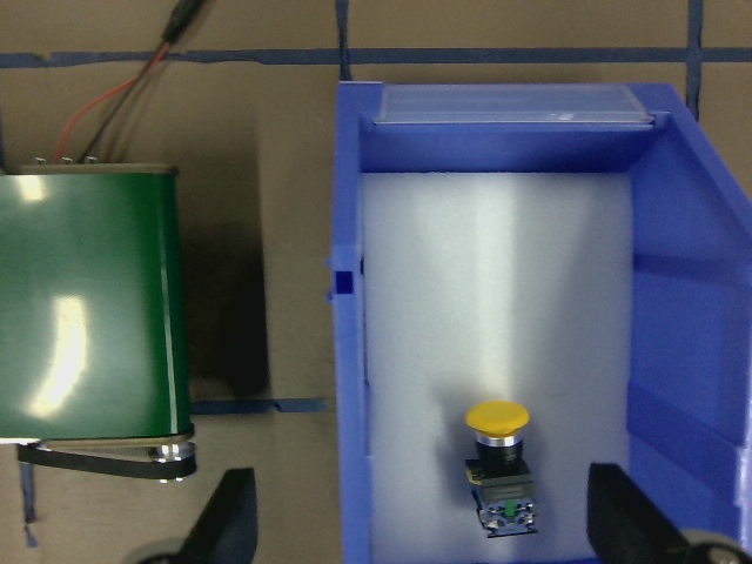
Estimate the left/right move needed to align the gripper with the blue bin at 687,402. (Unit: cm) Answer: Right by 15.8 cm
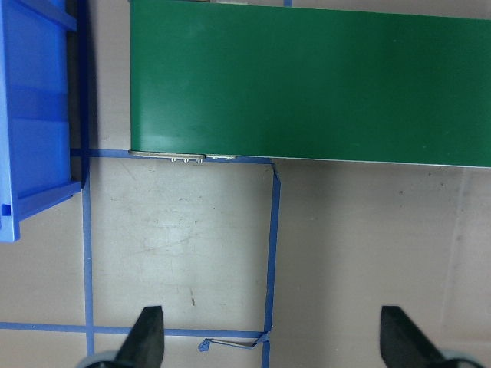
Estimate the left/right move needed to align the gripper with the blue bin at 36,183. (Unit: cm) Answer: Left by 22.9 cm
